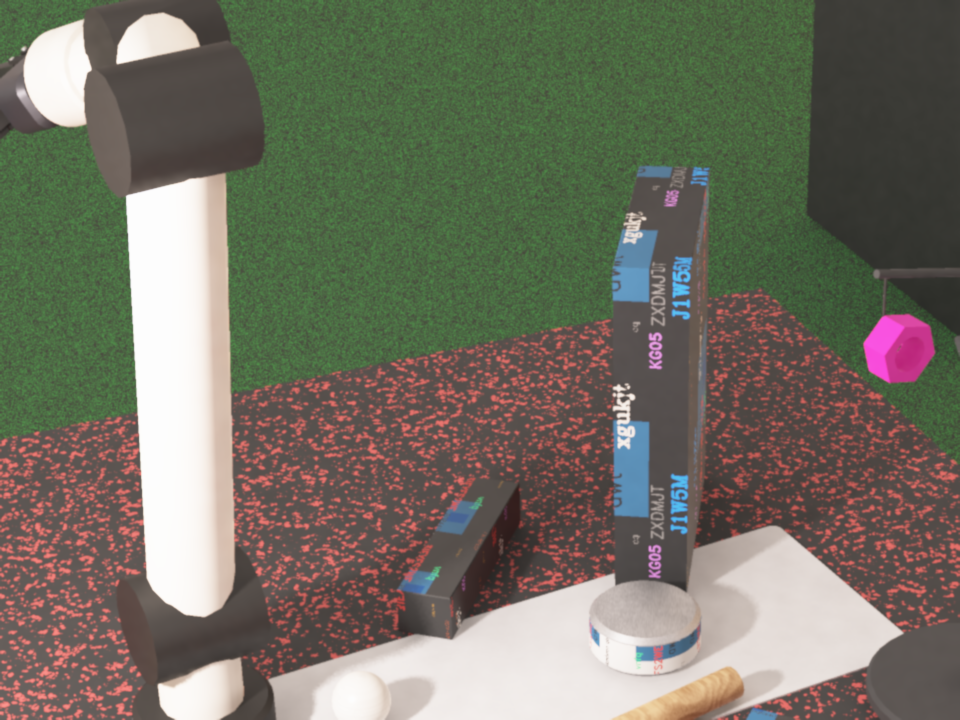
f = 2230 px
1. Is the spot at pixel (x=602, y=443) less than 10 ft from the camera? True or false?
true
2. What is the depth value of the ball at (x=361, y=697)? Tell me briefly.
Approximately 5.3 ft.
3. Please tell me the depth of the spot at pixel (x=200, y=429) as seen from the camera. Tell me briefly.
4.8 ft from the camera.
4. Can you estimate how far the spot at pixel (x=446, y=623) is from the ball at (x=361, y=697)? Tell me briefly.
Roughly 0.4 ft.
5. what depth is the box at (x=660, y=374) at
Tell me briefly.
Maybe 5.5 ft.
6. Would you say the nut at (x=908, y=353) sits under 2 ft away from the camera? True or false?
false
